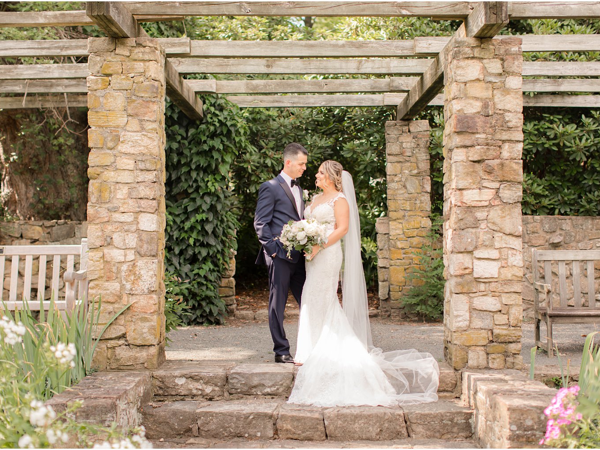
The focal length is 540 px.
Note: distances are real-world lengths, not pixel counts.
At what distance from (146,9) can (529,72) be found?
464 centimetres

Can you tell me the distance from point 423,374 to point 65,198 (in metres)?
7.25

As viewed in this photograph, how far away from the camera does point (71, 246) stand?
507cm

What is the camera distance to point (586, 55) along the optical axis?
27.2 ft

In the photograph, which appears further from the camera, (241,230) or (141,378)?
(241,230)

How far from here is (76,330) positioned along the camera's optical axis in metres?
3.95

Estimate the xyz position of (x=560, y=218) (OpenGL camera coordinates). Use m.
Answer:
(3.97, 0.10, -8.10)

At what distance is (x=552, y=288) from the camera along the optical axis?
7.95 metres

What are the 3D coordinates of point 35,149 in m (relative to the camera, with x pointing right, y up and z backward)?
(-4.43, 1.27, -9.03)

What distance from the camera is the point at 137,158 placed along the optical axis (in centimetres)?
438

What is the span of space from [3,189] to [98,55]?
603cm

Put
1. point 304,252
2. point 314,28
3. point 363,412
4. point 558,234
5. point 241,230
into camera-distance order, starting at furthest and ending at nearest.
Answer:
point 314,28, point 241,230, point 558,234, point 304,252, point 363,412

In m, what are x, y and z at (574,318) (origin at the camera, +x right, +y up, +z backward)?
(2.74, -0.93, -5.30)

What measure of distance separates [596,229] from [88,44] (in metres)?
7.46

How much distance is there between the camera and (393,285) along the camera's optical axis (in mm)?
7959

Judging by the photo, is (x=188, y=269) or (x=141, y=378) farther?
(x=188, y=269)

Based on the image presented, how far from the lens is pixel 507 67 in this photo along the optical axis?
4.31 metres

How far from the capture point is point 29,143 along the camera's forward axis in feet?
29.5

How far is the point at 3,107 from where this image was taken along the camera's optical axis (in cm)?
799

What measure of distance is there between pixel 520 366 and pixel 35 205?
8121 millimetres

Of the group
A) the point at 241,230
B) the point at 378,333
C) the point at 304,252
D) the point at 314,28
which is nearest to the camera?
the point at 304,252

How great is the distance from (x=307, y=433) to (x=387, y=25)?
25.5 feet

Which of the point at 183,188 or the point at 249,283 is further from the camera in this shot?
the point at 249,283
